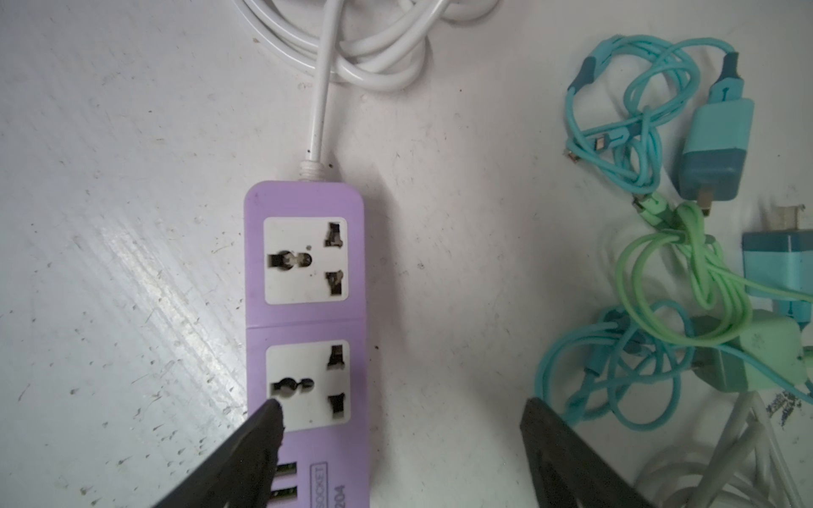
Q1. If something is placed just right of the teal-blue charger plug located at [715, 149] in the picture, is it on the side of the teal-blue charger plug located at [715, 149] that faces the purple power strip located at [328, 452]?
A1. No.

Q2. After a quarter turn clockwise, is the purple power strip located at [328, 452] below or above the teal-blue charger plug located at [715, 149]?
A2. Above.

